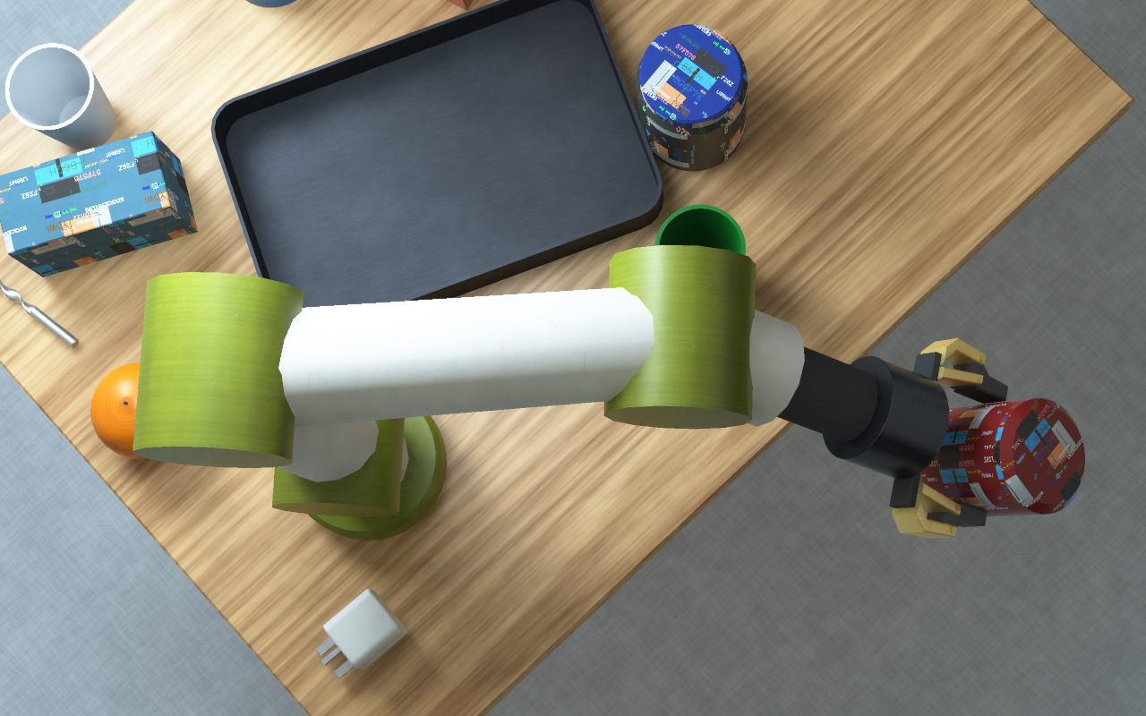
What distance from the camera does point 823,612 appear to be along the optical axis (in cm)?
205.8

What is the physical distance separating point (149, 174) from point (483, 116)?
264 mm

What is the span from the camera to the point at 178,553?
1.489 m

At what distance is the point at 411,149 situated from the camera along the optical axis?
153.2cm

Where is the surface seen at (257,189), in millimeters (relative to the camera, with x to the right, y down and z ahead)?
(-250, -134, 1535)

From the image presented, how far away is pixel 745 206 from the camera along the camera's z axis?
1.506m

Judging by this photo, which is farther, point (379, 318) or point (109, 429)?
point (109, 429)

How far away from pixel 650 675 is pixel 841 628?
208 mm

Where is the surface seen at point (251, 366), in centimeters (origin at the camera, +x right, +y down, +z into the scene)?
(-17.7, 0.5, 106.6)

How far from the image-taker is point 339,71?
5.012 feet

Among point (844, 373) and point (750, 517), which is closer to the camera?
point (844, 373)

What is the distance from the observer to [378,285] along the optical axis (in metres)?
1.513

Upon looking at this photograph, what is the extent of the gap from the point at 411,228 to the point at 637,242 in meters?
0.178

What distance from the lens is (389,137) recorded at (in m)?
1.535

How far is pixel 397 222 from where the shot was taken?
152.2 cm

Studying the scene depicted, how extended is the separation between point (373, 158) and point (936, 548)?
84.0 centimetres

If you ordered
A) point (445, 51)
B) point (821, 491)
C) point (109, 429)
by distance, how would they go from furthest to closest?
point (821, 491), point (445, 51), point (109, 429)
